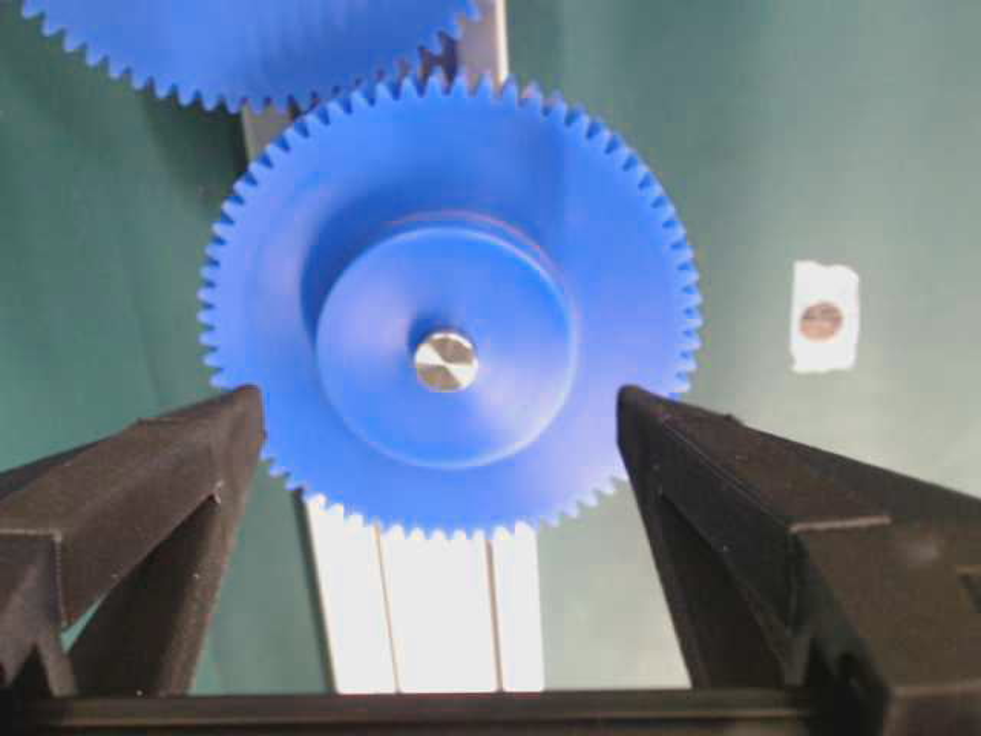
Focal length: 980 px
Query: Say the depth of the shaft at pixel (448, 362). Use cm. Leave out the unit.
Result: 18.4
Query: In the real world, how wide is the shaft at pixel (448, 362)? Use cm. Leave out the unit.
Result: 1.2
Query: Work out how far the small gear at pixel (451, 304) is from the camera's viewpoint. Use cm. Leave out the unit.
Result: 18.4
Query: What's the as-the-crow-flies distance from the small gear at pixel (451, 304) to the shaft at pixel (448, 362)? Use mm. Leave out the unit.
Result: 11
